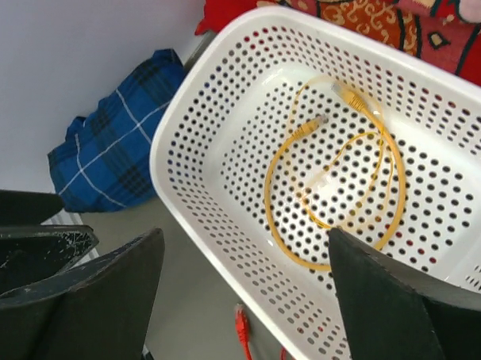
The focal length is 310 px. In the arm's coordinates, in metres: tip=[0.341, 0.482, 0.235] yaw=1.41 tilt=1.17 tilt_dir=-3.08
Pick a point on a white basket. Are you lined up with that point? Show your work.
White basket: pixel (219, 134)
Spot straight below the gripper: (338, 253)
Gap right in the image ≈ -0.146 m
Gap up in the image ≈ 0.161 m
Image right, in the arm's axes = (cos(yaw), sin(yaw)) = (cos(1.41), sin(1.41)) = (0.160, 0.987)
Image up, in the arm's axes = (-sin(yaw), cos(yaw)) = (-0.987, 0.160)
Move = gap right × image right + gap up × image up = -0.146 × (0.160, 0.987) + 0.161 × (-0.987, 0.160) = (-0.182, -0.118) m
Goal = tip + move = (0.341, 0.482) + (-0.182, -0.118) = (0.159, 0.364) m
Distance to move = √((-0.182)² + (-0.118)²) = 0.217 m
Lined up (within 0.02 m)? 0.217 ≥ 0.02, so no
